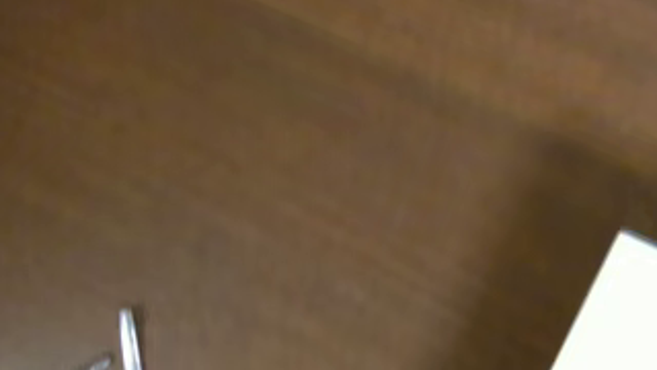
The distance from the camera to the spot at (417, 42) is 0.298 meters.
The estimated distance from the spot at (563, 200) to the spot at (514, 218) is 0.022 meters.
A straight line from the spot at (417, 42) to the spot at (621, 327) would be 0.147 meters long.
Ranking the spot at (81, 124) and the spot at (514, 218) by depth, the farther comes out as the spot at (81, 124).
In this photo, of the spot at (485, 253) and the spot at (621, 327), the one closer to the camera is the spot at (621, 327).
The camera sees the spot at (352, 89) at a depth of 0.301 meters.
